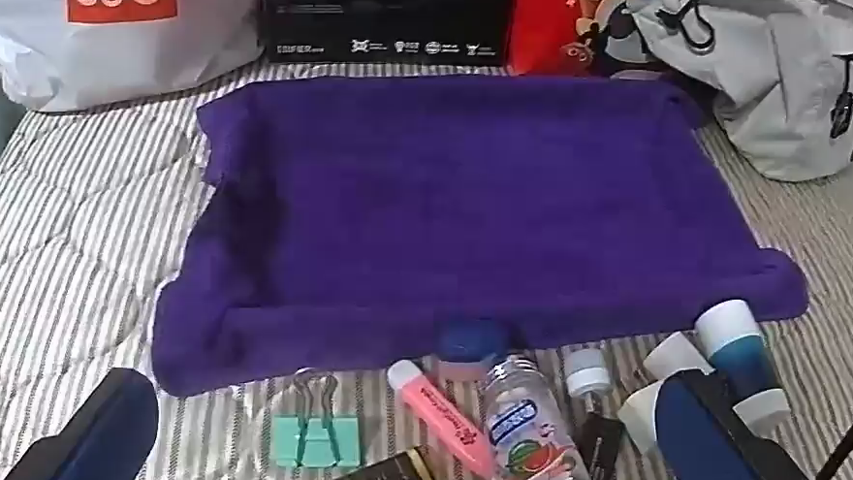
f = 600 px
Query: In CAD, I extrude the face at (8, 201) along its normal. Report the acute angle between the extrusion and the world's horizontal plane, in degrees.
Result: 90°
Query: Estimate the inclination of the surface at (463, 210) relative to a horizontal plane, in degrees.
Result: 1°
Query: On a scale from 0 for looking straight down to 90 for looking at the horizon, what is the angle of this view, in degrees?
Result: 42°
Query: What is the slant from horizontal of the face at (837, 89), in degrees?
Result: 75°
